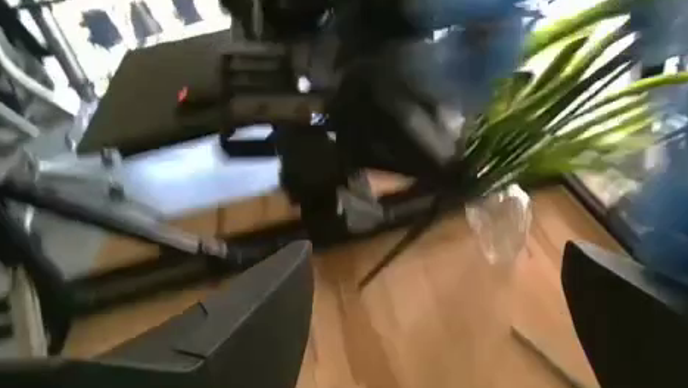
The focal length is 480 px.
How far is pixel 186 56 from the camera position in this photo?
1274 mm

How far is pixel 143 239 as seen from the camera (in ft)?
2.10

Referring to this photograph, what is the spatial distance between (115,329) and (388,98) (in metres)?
0.59

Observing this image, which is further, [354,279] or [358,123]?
[354,279]

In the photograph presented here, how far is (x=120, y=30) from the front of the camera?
3.01m

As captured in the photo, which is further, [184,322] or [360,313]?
[360,313]

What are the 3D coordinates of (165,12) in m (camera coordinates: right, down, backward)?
(-1.075, -1.107, -3.023)

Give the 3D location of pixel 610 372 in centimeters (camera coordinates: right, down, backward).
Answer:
(4.9, 3.3, -8.3)

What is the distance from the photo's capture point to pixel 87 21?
2938mm

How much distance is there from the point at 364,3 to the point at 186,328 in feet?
0.70

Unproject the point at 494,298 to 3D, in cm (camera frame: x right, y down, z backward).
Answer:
(18.5, 12.9, -57.2)

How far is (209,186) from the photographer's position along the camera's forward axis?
90.6 cm

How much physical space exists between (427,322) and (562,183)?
0.33 metres

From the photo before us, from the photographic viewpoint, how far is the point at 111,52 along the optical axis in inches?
119.42

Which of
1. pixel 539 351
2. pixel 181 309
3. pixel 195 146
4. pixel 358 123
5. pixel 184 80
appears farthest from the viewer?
pixel 184 80

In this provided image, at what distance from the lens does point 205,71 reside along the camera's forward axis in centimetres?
116.1

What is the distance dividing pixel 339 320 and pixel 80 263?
0.39 meters

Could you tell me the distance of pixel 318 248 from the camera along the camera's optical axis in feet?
2.34

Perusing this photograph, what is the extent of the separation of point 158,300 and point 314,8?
0.53 metres

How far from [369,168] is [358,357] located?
14.41 inches

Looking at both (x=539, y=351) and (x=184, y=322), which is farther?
(x=539, y=351)

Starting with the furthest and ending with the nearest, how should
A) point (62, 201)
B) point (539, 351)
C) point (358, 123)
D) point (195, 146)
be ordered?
point (195, 146)
point (62, 201)
point (539, 351)
point (358, 123)

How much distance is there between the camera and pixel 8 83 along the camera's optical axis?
232.0 cm
